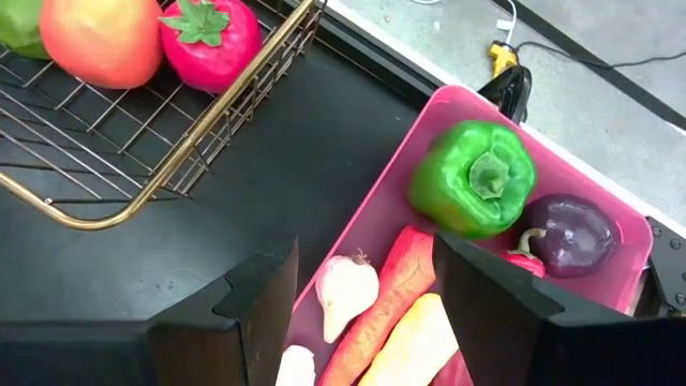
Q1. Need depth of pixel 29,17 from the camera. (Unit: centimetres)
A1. 23 cm

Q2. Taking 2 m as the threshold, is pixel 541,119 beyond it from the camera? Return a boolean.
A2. False

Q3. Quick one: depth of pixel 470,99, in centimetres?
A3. 24 cm

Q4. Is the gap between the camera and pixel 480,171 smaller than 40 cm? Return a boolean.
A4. True

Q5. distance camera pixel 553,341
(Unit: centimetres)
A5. 6 cm

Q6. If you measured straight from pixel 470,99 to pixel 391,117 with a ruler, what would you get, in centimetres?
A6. 8 cm

